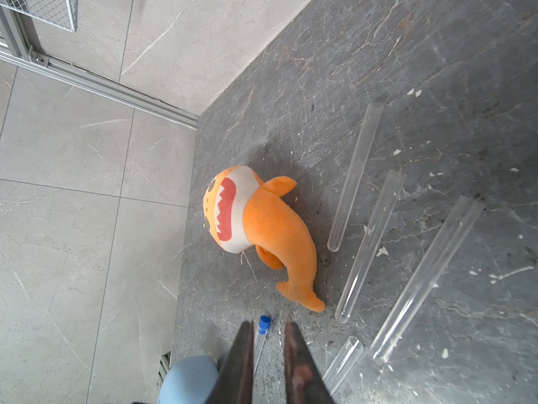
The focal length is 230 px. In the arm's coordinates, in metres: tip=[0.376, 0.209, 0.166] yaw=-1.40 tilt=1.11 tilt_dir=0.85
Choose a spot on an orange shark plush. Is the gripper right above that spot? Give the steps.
Orange shark plush: pixel (248, 216)
Where the gripper would land: (418, 307)
Gap right in the image ≈ -0.148 m
Gap up in the image ≈ 0.087 m
Image right, in the arm's axes = (cos(yaw), sin(yaw)) = (cos(-1.40), sin(-1.40)) = (0.170, -0.985)
Image up, in the arm's axes = (-sin(yaw), cos(yaw)) = (0.985, 0.170)
Move = gap right * image right + gap up * image up = -0.148 * (0.170, -0.985) + 0.087 * (0.985, 0.170) = (0.061, 0.161) m
New position = tip + move = (0.376, 0.209) + (0.061, 0.161) = (0.437, 0.370) m
Length of the move = sqrt(0.061^2 + 0.161^2) = 0.172 m
Lined up (within 0.02 m)? 0.172 >= 0.02, so no
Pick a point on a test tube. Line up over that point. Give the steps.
Test tube: pixel (374, 110)
Where the gripper would land: (418, 307)
Gap right in the image ≈ -0.007 m
Gap up in the image ≈ 0.177 m
Image right, in the arm's axes = (cos(yaw), sin(yaw)) = (cos(-1.40), sin(-1.40)) = (0.170, -0.985)
Image up, in the arm's axes = (-sin(yaw), cos(yaw)) = (0.985, 0.170)
Move = gap right * image right + gap up * image up = -0.007 * (0.170, -0.985) + 0.177 * (0.985, 0.170) = (0.173, 0.037) m
New position = tip + move = (0.376, 0.209) + (0.173, 0.037) = (0.549, 0.246) m
Length of the move = sqrt(0.173^2 + 0.037^2) = 0.177 m
Lined up already (within 0.02 m)? 0.177 >= 0.02, so no
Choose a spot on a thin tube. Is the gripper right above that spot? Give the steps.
Thin tube: pixel (466, 211)
Where the gripper would land: (418, 307)
Gap right in the image ≈ 0.046 m
Gap up in the image ≈ 0.064 m
Image right, in the arm's axes = (cos(yaw), sin(yaw)) = (cos(-1.40), sin(-1.40)) = (0.170, -0.985)
Image up, in the arm's axes = (-sin(yaw), cos(yaw)) = (0.985, 0.170)
Move = gap right * image right + gap up * image up = 0.046 * (0.170, -0.985) + 0.064 * (0.985, 0.170) = (0.071, -0.034) m
New position = tip + move = (0.376, 0.209) + (0.071, -0.034) = (0.447, 0.175) m
Length of the move = sqrt(0.071^2 + (-0.034)^2) = 0.079 m
Lined up (within 0.02 m)? 0.079 >= 0.02, so no
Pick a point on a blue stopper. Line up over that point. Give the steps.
Blue stopper: pixel (264, 322)
Where the gripper would land: (418, 307)
Gap right in the image ≈ -0.204 m
Gap up in the image ≈ -0.035 m
Image right, in the arm's axes = (cos(yaw), sin(yaw)) = (cos(-1.40), sin(-1.40)) = (0.170, -0.985)
Image up, in the arm's axes = (-sin(yaw), cos(yaw)) = (0.985, 0.170)
Move = gap right * image right + gap up * image up = -0.204 * (0.170, -0.985) + (-0.035) * (0.985, 0.170) = (-0.069, 0.195) m
New position = tip + move = (0.376, 0.209) + (-0.069, 0.195) = (0.307, 0.404) m
Length of the move = sqrt((-0.069)^2 + 0.195^2) = 0.207 m
Lined up already (within 0.02 m)? 0.207 >= 0.02, so no
